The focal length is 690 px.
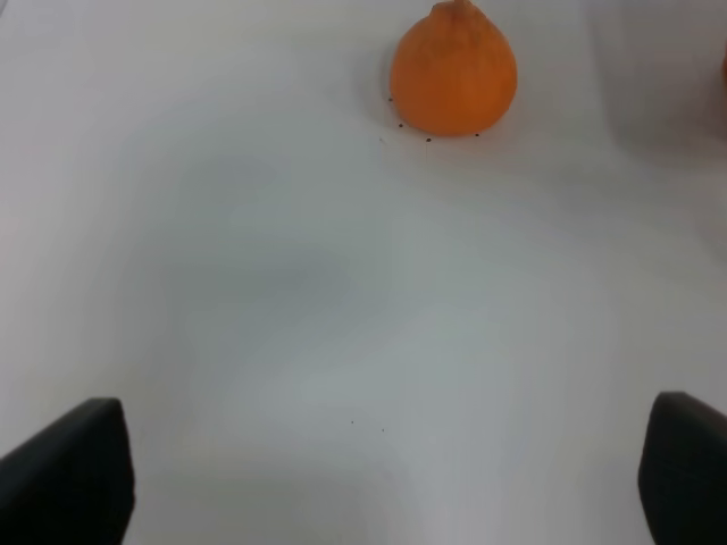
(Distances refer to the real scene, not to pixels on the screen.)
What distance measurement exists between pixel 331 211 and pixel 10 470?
35.5 centimetres

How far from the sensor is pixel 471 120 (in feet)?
1.44

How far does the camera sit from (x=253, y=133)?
0.48m

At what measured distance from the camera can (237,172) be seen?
1.513 ft

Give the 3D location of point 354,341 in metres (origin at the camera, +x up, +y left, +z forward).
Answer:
(-0.037, 0.008, 0.392)

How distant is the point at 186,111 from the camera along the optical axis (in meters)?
0.49

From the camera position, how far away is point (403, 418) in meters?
0.37

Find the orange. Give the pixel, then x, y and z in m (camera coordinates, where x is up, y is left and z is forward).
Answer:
[452, 73], at (0.123, -0.050, 0.418)

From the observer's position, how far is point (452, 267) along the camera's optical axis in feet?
1.36

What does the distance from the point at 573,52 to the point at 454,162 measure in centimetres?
13.9

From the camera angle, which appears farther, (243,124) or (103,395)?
(243,124)

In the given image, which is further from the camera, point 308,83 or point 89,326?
point 308,83

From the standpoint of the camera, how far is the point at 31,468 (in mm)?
94

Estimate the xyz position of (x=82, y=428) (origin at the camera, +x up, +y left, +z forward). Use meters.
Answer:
(-0.023, 0.044, 0.106)

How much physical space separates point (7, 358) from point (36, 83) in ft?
0.74

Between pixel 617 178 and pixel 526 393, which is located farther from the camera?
pixel 617 178

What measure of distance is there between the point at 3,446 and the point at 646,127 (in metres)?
0.44

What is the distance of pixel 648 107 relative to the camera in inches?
18.92
